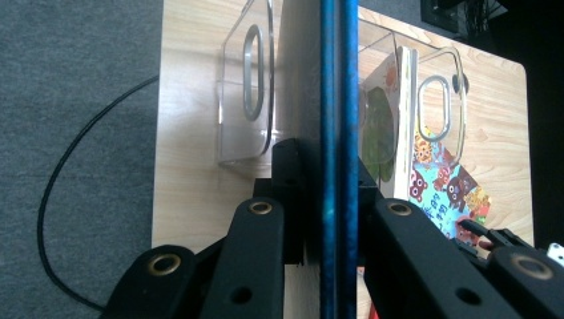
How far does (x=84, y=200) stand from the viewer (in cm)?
82.2

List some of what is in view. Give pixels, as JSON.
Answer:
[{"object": "clear rack", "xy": [246, 85]}]

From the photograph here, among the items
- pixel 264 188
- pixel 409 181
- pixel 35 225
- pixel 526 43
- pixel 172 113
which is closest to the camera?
pixel 264 188

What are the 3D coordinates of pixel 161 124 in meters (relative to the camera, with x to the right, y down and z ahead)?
(-0.133, -0.039, 0.319)

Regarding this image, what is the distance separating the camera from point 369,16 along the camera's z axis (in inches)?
18.53

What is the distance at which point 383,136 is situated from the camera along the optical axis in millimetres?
327

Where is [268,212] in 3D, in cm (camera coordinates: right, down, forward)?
(-0.4, 1.4, 7.6)

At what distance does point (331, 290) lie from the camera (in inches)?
2.76

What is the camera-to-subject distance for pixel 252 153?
1.179 feet

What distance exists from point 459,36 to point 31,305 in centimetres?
215.5

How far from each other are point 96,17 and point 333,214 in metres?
1.071

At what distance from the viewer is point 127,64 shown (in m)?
0.891

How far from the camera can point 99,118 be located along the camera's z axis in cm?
84.9

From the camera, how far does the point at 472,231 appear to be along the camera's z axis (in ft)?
1.601

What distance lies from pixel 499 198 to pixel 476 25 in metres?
1.429

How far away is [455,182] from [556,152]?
0.998 m

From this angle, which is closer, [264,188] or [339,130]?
[339,130]

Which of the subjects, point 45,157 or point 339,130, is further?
point 45,157
